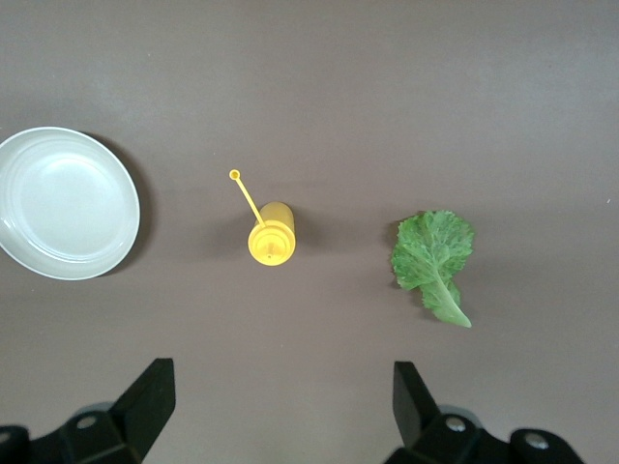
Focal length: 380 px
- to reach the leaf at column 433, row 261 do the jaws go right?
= Yes
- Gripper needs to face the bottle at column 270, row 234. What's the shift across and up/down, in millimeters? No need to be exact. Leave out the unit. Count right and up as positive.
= (-28, 35)
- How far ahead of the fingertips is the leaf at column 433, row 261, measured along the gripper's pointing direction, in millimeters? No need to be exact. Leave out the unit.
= 344
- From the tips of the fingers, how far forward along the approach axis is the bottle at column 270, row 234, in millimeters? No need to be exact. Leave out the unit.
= 209
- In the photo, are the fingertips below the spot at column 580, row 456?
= No
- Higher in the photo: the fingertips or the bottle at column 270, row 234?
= The bottle at column 270, row 234
